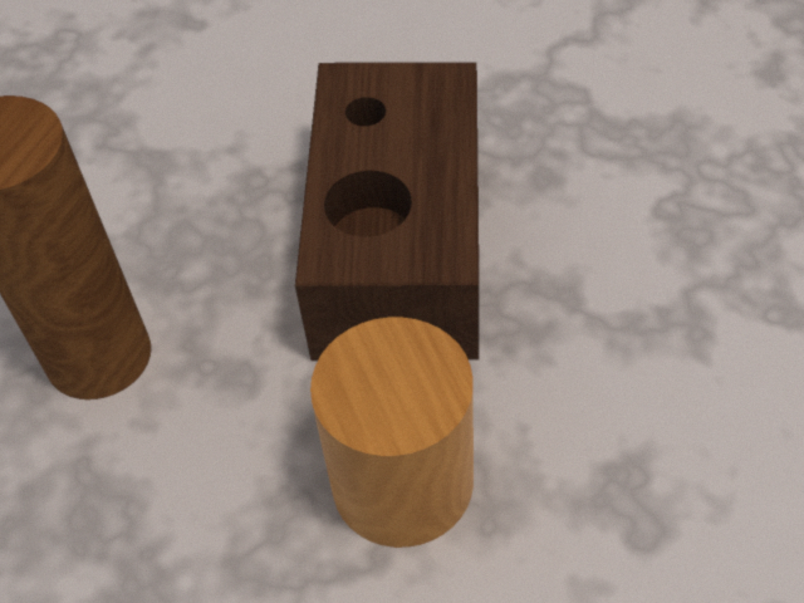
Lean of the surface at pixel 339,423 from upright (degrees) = 90
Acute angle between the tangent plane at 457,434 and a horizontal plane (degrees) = 89
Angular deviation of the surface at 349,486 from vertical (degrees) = 0
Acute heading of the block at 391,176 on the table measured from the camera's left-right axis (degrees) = 88
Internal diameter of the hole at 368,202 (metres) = 0.02
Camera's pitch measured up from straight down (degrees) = 36
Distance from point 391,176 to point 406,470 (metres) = 0.08
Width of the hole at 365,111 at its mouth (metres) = 0.01
